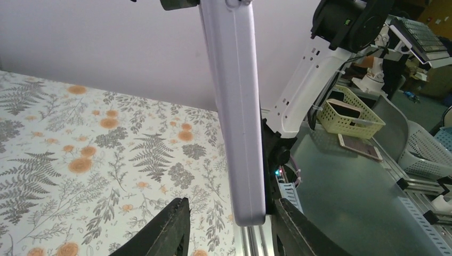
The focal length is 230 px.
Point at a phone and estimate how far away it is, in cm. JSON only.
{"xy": [352, 143], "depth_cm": 82.4}
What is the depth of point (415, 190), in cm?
71.4
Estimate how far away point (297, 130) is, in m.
0.47
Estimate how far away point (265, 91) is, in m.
0.81
